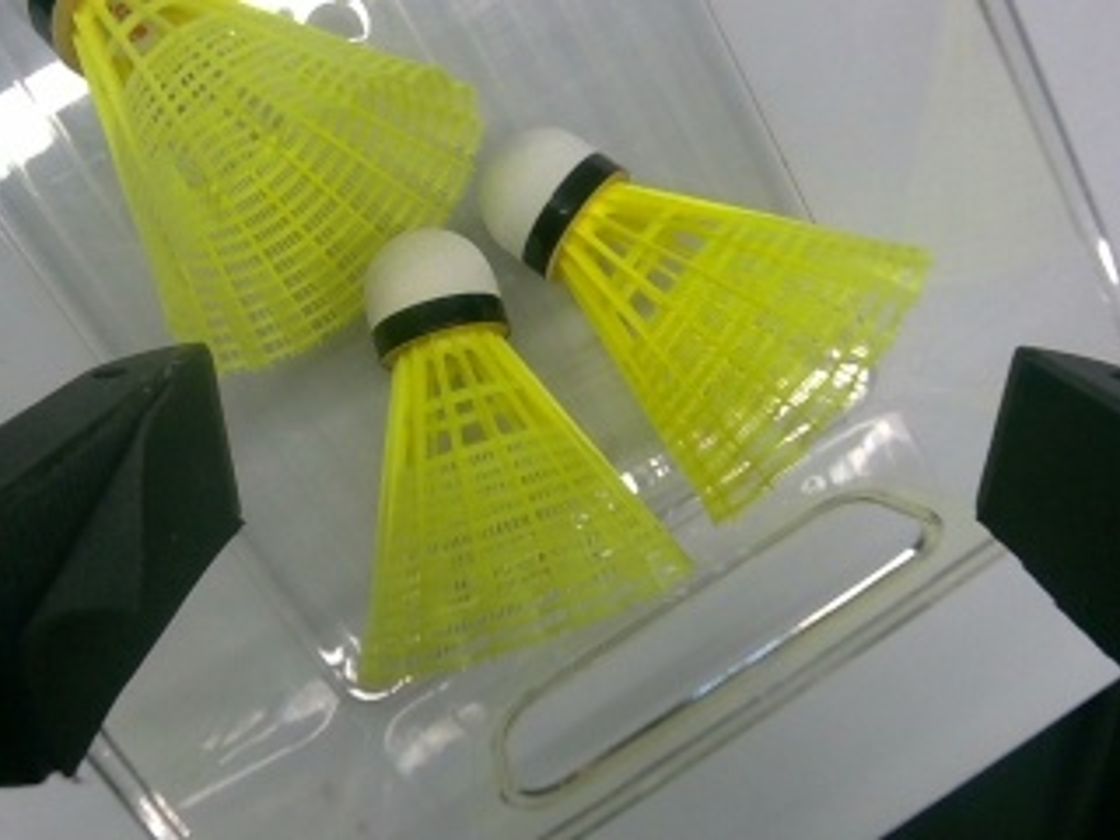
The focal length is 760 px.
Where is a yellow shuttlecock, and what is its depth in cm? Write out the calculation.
Location: (292, 138)
Edges: (126, 193), (420, 63)
Span in the image = √((420 − 126)² + (193 − 63)²) = 321 px
True span ≈ 5.8 cm
Depth = focal length × true span / span in the image = 760 × 5.8 / 321 = 13.7 cm
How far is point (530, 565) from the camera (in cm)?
13.3
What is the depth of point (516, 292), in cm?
17.2
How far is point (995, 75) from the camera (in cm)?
18.7
